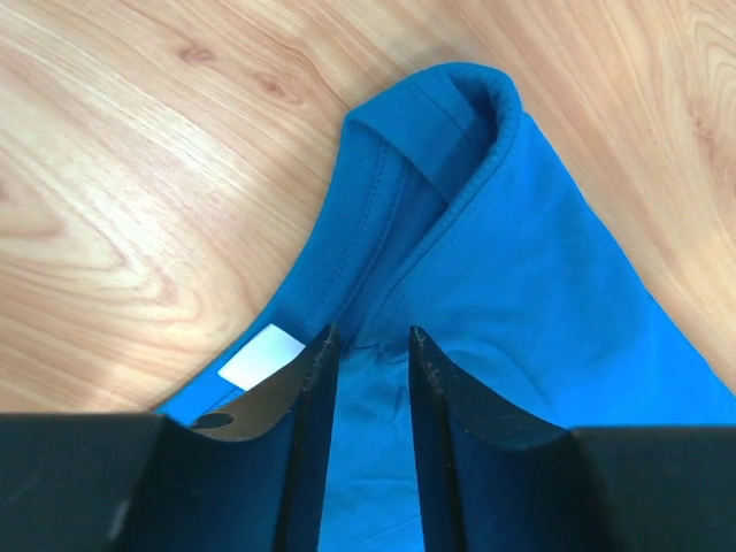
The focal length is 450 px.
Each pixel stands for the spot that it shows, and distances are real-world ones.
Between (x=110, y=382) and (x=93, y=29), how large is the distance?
0.105 meters

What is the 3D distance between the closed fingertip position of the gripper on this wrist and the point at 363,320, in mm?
8

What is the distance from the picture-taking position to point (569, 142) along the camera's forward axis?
0.499 ft

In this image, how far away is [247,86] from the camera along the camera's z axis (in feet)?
0.418

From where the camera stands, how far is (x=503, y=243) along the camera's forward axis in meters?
0.153

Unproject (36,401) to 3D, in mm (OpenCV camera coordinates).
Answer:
(-110, 40, 144)

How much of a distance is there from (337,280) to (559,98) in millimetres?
95

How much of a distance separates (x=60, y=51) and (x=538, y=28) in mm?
136

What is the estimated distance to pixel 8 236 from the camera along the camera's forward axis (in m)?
0.127

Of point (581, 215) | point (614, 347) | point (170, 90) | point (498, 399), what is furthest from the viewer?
point (614, 347)

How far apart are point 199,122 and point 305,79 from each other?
33mm

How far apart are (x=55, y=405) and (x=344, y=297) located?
0.331ft

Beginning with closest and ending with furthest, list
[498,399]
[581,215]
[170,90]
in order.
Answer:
[498,399] → [170,90] → [581,215]

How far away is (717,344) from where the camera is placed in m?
0.195

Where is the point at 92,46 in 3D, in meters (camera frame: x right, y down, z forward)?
(-0.075, -0.061, 0.117)

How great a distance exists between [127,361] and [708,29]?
0.730ft

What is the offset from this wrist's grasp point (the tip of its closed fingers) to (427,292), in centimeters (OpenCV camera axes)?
(1.9, -1.6, 0.4)

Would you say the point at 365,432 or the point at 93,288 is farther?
the point at 365,432

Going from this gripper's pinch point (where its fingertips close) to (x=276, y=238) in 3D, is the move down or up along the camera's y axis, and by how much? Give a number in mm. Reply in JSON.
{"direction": "up", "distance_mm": 33}

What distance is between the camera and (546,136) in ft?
0.491

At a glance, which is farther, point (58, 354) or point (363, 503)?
point (363, 503)

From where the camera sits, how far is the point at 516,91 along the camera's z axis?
0.132 m

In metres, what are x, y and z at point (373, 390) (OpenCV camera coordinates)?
(-0.001, 0.041, 0.164)

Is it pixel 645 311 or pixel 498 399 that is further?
pixel 645 311

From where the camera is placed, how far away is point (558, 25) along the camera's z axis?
0.139 meters

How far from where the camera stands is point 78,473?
0.031m

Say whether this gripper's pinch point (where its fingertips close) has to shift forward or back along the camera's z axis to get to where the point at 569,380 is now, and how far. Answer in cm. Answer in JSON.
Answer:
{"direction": "forward", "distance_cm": 2.9}
